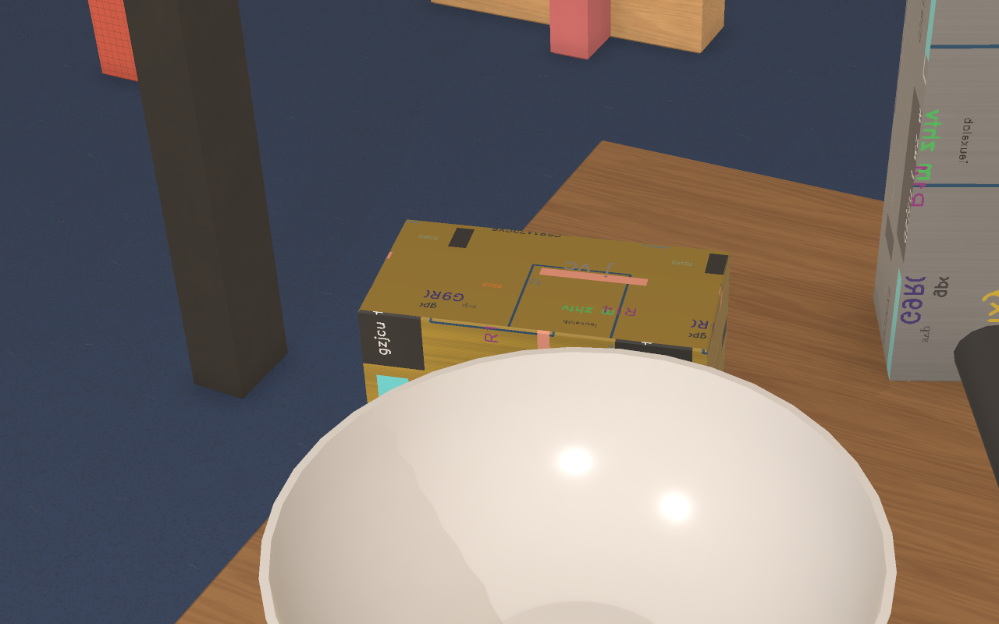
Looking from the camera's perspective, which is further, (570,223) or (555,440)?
(570,223)

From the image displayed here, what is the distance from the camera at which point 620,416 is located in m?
0.605

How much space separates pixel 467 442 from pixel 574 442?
0.039 metres

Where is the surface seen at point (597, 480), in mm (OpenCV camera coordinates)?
(35, 61, 609)

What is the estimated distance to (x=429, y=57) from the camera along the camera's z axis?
271.6cm

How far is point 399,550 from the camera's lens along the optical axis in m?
0.586

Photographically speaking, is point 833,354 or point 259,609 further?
point 833,354

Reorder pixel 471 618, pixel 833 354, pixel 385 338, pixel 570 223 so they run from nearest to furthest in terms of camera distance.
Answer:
pixel 471 618 → pixel 385 338 → pixel 833 354 → pixel 570 223

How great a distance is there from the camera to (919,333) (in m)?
0.677

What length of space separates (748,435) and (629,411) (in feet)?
0.148

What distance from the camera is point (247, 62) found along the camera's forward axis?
272.8 centimetres

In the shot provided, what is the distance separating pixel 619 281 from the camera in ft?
2.079

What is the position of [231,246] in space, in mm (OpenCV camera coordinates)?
(-304, -75, 1906)

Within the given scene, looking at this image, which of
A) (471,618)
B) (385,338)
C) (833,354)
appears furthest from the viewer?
(833,354)

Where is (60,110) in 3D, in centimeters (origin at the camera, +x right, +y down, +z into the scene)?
(-68.4, -31.5, 262.0)

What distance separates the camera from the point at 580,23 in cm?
265.1

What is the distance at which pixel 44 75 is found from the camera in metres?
2.718

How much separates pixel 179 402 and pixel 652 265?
1.448 meters

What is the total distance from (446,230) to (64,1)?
2445 millimetres

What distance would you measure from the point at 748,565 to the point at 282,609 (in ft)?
0.538

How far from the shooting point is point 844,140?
245.3cm

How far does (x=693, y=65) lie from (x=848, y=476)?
217.0cm
